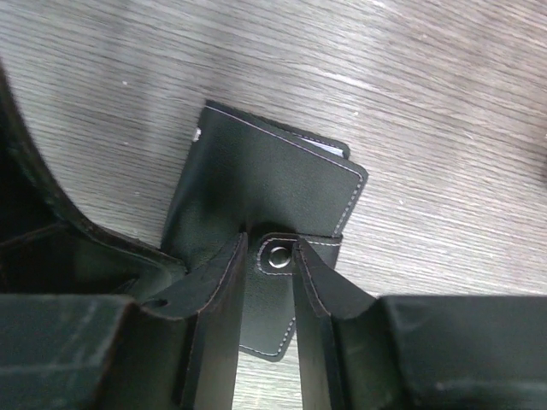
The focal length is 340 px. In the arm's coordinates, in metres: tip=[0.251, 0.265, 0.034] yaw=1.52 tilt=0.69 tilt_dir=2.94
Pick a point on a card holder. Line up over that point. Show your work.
Card holder: at (261, 177)
Where the gripper would land: (268, 244)
Gap right in the picture ≈ -0.003 m
Gap up in the picture ≈ 0.029 m
Picture right, in the arm's axes = (cos(yaw), sin(yaw)) = (cos(1.52), sin(1.52)) = (0.051, 0.999)
Picture up, in the arm's axes = (-sin(yaw), cos(yaw)) = (-0.999, 0.051)
Move = gap right * picture right + gap up * picture up = -0.003 * (0.051, 0.999) + 0.029 * (-0.999, 0.051) = (-0.029, -0.002) m
New position = tip + move = (0.251, 0.265) + (-0.029, -0.002) = (0.222, 0.263) m
Distance to move = sqrt((-0.029)^2 + (-0.002)^2) = 0.029 m
Already lined up (within 0.02 m)? 0.029 >= 0.02, so no
